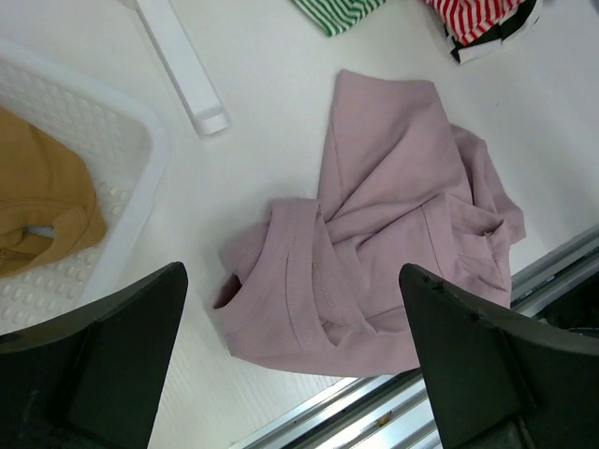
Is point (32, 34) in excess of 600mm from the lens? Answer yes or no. no
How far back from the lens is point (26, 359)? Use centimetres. approx. 6.3cm
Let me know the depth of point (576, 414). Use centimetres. approx. 6.0cm
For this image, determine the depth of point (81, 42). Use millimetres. approx. 355mm
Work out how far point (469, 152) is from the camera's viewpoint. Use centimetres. approx. 40.2cm
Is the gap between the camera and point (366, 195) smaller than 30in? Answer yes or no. yes
